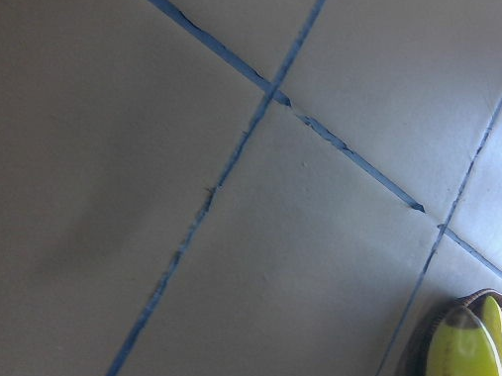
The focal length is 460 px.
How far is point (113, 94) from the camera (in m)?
0.340
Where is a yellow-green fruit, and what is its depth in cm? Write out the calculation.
Pixel: (462, 358)
Endpoints: (428, 352), (496, 352)
Span in pixels = 496 - 428 = 68 px
Physical span ≈ 9.5 cm
Distance = focal length * physical span / span in pixels = 460 * 9.5 / 68 = 64.3 cm
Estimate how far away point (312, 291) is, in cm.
52.9
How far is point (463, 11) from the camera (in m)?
0.618
